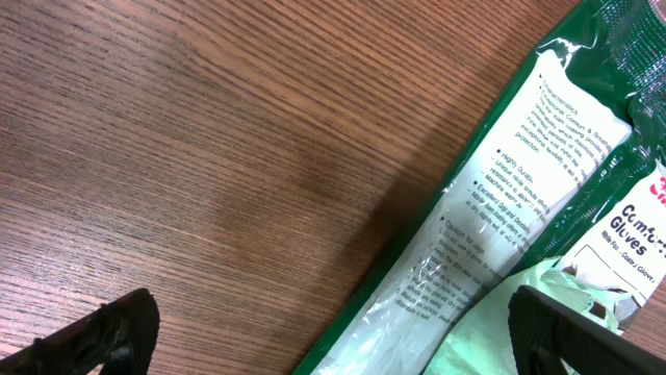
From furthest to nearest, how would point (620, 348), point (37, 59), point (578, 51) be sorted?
point (578, 51)
point (37, 59)
point (620, 348)

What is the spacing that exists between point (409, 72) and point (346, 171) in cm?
4.6

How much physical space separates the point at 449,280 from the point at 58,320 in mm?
158

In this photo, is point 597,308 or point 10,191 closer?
point 10,191

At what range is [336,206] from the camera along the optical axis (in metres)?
0.137

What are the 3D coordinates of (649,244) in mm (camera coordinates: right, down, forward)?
(156, 27, 166)

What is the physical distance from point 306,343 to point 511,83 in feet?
0.460

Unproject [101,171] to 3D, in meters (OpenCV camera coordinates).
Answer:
(-0.084, -0.007, 0.119)

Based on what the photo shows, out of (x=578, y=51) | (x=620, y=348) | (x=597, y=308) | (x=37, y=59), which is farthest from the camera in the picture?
(x=597, y=308)

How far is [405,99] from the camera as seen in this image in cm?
13.4

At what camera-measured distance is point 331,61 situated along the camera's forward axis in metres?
0.126

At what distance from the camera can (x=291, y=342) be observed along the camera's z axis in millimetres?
145

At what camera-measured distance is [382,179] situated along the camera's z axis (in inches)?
5.44

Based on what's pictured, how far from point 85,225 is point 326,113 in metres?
0.097

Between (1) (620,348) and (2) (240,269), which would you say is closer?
(1) (620,348)

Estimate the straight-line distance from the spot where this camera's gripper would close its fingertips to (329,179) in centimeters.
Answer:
5.4

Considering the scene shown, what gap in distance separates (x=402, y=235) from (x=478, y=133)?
0.053 meters

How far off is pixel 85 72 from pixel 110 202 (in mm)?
45

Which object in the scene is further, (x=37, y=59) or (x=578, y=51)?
(x=578, y=51)

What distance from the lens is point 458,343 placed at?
15.5cm

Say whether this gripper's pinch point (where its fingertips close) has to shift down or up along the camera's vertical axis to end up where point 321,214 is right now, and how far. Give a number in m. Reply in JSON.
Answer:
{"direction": "up", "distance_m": 0.024}

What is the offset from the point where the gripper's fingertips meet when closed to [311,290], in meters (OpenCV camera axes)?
(-0.009, 0.008, 0.047)

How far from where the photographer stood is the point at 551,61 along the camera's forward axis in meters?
0.139

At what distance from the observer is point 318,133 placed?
0.130 meters

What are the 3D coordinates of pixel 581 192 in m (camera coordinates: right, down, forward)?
(0.113, 0.001, 0.154)

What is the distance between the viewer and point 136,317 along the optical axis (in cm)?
8.3

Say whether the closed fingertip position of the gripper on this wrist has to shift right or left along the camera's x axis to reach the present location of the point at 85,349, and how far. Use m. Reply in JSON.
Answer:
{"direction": "left", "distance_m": 0.050}
